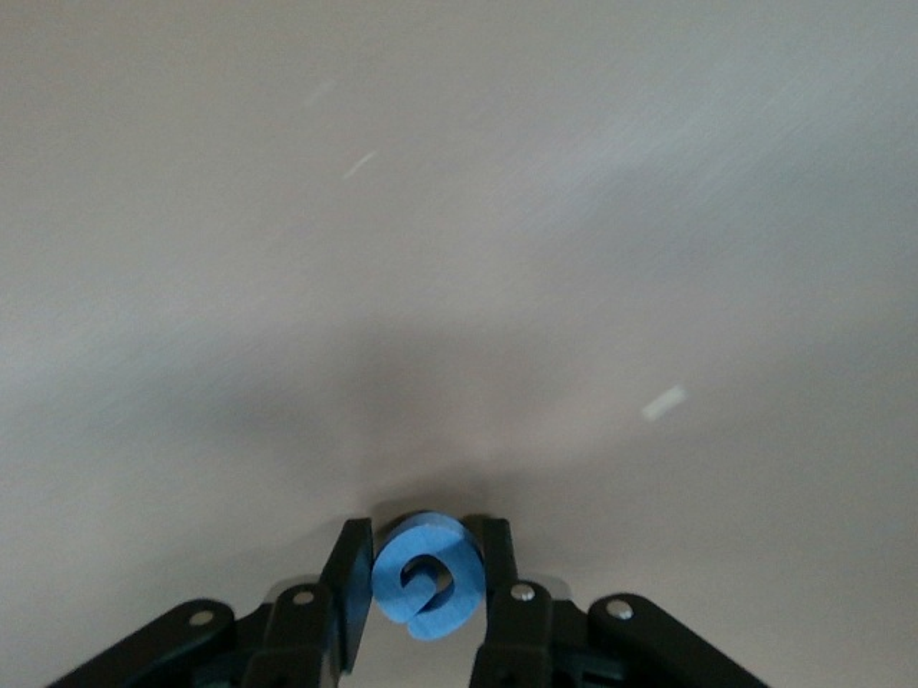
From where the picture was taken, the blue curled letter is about 0.145 m away.
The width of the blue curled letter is 0.029 m.
